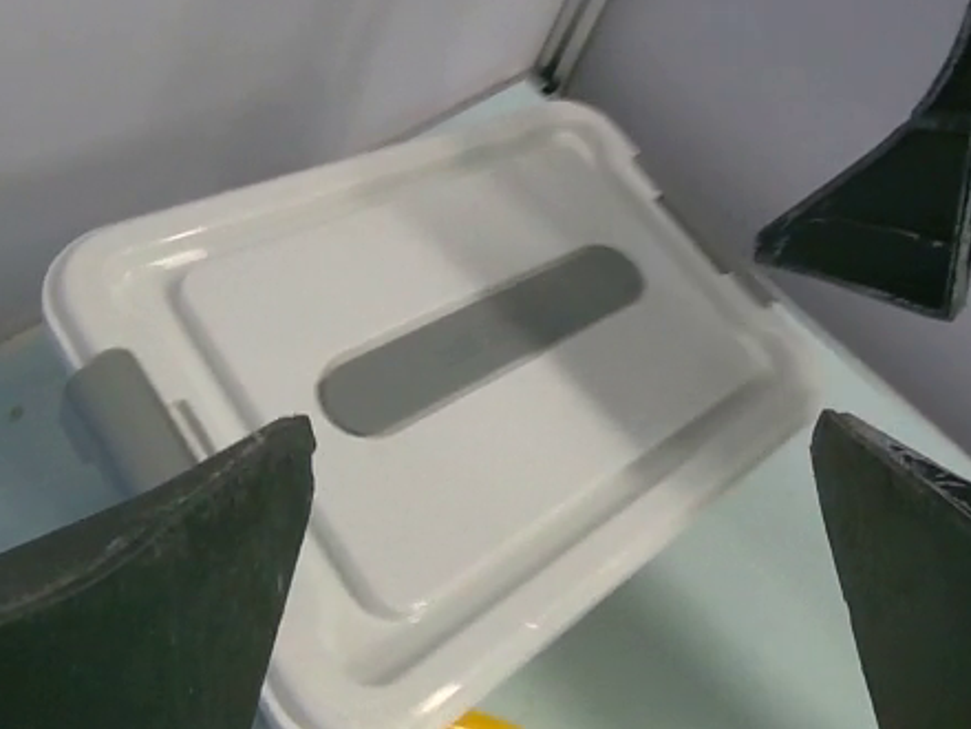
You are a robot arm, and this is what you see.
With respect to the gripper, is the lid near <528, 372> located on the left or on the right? Left, that's it.
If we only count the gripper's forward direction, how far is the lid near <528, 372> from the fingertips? That'd be 11.7cm.
